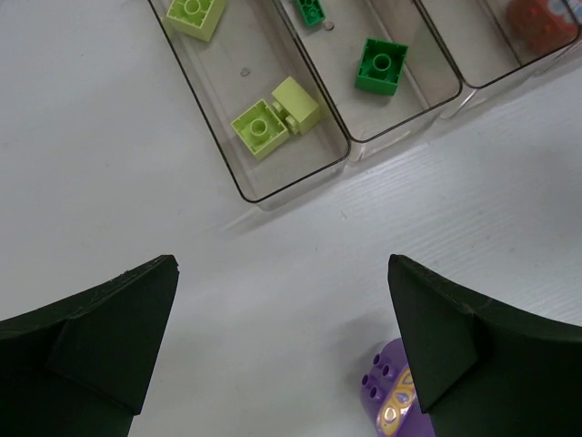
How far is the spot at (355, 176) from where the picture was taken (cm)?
28.2
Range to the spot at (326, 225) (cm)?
28.1
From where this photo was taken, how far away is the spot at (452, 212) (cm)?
27.5
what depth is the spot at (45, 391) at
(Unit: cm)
7.3
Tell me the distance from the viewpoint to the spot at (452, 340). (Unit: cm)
9.0
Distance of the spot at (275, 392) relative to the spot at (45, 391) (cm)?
22.8
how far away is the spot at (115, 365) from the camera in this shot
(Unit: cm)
10.0
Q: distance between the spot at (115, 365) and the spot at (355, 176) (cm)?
22.1
